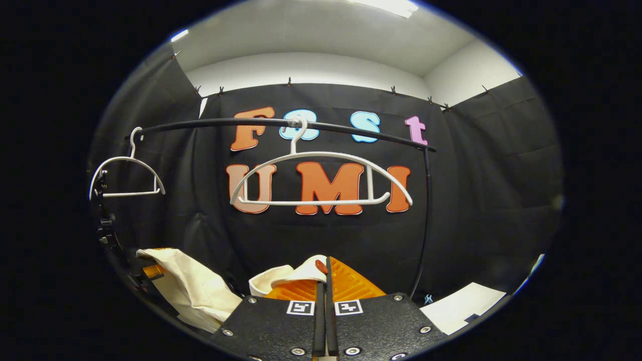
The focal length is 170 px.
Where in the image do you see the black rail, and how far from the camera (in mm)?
[343, 129], 359 mm

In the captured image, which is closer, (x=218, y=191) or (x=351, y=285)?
(x=351, y=285)

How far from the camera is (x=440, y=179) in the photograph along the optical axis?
3.202ft

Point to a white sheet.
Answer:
[461, 306]

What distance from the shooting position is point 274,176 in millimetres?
930

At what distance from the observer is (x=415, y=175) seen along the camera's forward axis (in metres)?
0.975

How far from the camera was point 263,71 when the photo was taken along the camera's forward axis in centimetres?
129.6

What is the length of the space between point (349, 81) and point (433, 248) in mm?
2055

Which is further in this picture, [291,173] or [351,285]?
[291,173]

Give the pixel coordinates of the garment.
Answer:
(281, 275)

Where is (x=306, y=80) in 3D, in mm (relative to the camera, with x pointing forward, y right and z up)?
(1420, -167, 1298)

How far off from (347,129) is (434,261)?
1328 mm

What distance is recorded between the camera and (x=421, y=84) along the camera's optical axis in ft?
5.222

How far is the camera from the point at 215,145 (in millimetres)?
883

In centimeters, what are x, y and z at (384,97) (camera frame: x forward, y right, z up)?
(100.9, 48.5, 76.3)

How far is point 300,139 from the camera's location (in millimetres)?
956

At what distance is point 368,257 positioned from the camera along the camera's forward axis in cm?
88.3

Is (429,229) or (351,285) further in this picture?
(429,229)

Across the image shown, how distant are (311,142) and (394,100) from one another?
0.786 metres

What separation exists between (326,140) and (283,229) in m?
0.671
